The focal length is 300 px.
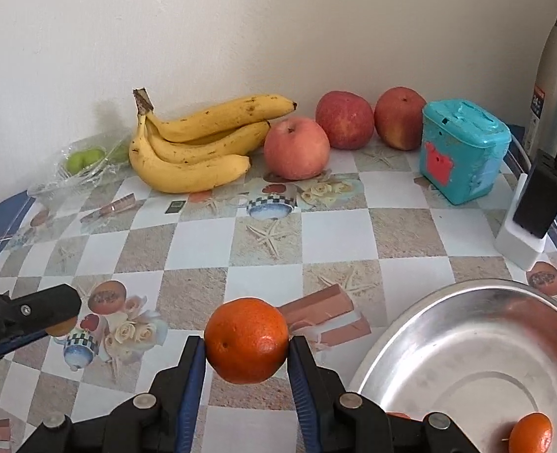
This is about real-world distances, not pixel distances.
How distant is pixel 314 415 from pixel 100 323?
10.18 inches

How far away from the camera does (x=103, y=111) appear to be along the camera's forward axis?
0.42 m

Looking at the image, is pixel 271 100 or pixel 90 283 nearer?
pixel 90 283

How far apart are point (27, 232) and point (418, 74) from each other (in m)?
0.67

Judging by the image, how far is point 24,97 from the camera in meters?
0.39

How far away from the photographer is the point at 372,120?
34.1cm

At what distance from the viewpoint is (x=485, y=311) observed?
18.4cm

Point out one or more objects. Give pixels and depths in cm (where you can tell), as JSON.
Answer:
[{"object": "steel bowl", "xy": [466, 323], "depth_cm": 18.8}, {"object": "teal box", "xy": [464, 155], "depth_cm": 23.8}, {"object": "small orange fruit", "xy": [531, 438]}]

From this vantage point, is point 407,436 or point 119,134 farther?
point 119,134

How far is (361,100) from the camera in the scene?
0.34m

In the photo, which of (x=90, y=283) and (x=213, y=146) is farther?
(x=213, y=146)

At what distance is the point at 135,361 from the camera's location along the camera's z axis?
0.709 feet

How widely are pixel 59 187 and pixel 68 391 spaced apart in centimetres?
29.6

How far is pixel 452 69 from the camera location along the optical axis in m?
0.35

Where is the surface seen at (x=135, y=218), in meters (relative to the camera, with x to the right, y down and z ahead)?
(-0.174, -0.013, 0.341)

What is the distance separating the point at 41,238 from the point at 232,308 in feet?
1.38

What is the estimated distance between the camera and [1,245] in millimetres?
393

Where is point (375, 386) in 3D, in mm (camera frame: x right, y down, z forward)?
(64, 97, 164)
